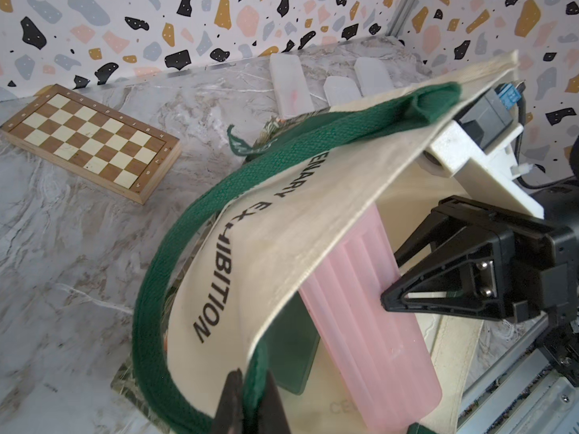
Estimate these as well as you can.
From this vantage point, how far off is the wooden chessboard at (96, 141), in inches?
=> 16.4 inches
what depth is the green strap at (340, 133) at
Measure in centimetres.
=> 14.4 centimetres
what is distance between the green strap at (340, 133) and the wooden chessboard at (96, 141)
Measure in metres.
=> 0.409 metres
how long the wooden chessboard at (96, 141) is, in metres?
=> 0.241 metres
